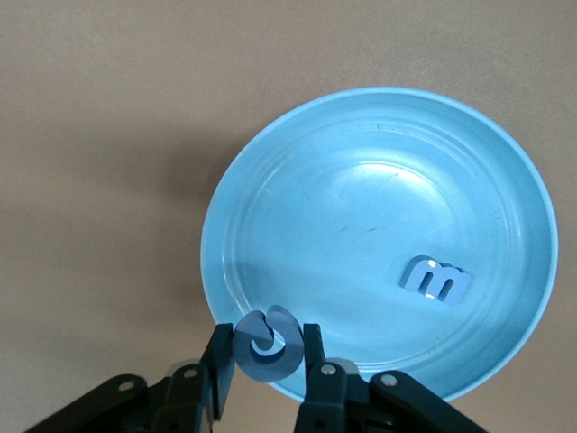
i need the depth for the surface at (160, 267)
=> 23 centimetres
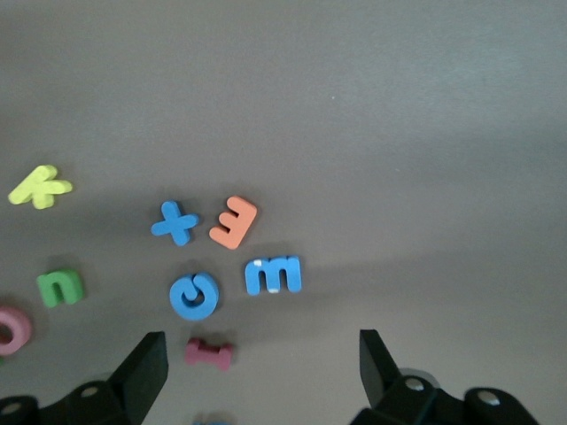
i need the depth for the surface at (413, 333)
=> 24 centimetres
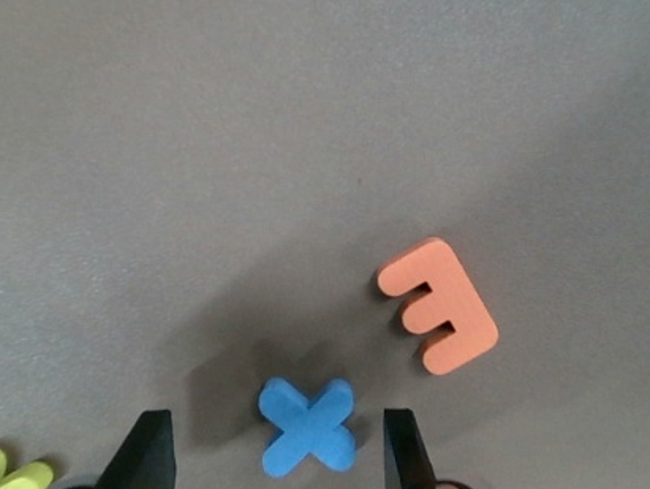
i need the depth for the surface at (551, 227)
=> 16 centimetres
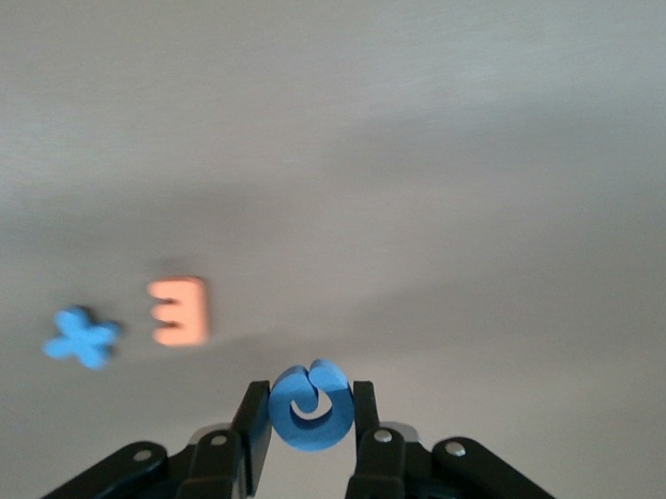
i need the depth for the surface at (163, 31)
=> 17 centimetres
